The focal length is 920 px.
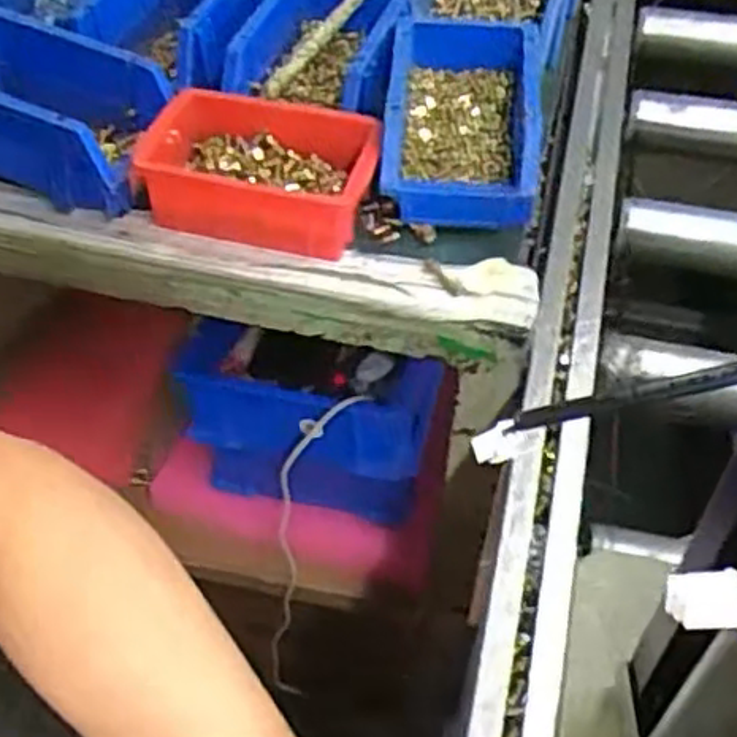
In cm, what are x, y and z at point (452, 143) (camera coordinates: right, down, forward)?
(5.7, -15.4, 62.8)

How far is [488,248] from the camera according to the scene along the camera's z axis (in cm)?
58.8

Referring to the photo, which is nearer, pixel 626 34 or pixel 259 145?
pixel 259 145

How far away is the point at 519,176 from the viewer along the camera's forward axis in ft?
1.899

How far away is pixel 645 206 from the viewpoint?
27.49 inches

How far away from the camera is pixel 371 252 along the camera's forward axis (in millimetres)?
598

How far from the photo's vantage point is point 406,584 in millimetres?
802

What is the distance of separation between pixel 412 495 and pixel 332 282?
0.287 m

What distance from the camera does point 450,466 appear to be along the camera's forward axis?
67.0cm

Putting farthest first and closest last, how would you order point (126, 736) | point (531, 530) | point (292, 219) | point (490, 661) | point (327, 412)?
point (327, 412) → point (292, 219) → point (531, 530) → point (490, 661) → point (126, 736)

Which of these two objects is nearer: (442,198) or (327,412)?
(442,198)

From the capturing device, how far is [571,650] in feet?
1.502

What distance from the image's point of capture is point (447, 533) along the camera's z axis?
0.758 m

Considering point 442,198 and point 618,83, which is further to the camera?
point 618,83

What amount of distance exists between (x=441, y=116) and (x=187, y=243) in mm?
207

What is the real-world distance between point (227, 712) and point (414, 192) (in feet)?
1.177

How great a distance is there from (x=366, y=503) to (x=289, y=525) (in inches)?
2.92

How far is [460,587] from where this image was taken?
78.2cm

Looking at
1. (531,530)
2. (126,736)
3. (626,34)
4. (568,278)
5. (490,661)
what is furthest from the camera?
(626,34)

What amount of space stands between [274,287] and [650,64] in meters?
0.493

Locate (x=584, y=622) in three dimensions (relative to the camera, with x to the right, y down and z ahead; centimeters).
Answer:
(10.9, 12.9, 46.9)

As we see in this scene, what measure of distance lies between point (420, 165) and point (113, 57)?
21.8 centimetres

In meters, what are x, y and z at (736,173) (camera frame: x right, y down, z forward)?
(0.324, -0.172, 0.814)
